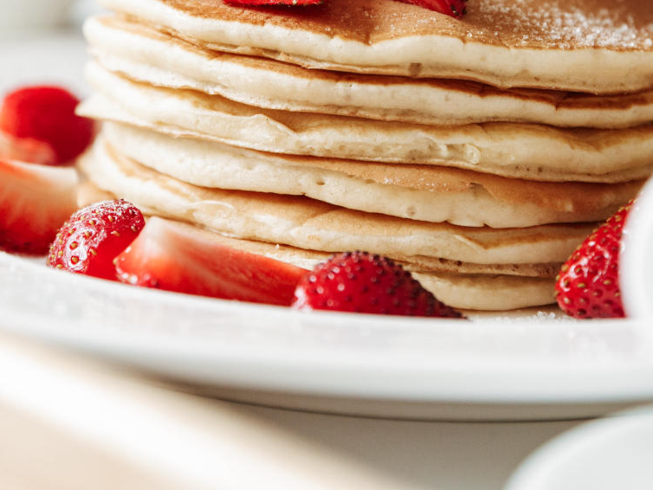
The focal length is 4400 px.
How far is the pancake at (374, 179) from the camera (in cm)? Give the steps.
Endpoints: (108, 142), (626, 203)
Physical size ≈ 8.2 cm
Apparent size = sqrt((626 - 108)^2 + (203 - 142)^2) = 522 px
Distance = focal length * physical size / apparent size = 4400 * 8.2 / 522 = 69.1 cm
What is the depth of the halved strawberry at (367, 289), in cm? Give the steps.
Endpoints: (293, 301), (460, 312)
Physical size ≈ 2.5 cm
Apparent size = sqrt((460 - 293)^2 + (312 - 301)^2) = 167 px
Distance = focal length * physical size / apparent size = 4400 * 2.5 / 167 = 65.9 cm
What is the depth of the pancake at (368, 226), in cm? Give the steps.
Endpoints: (81, 170), (570, 255)
Physical size ≈ 7.9 cm
Apparent size = sqrt((570 - 81)^2 + (255 - 170)^2) = 496 px
Distance = focal length * physical size / apparent size = 4400 * 7.9 / 496 = 70.1 cm
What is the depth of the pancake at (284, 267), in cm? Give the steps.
Endpoints: (134, 238), (553, 303)
Physical size ≈ 6.7 cm
Apparent size = sqrt((553 - 134)^2 + (303 - 238)^2) = 424 px
Distance = focal length * physical size / apparent size = 4400 * 6.7 / 424 = 69.5 cm
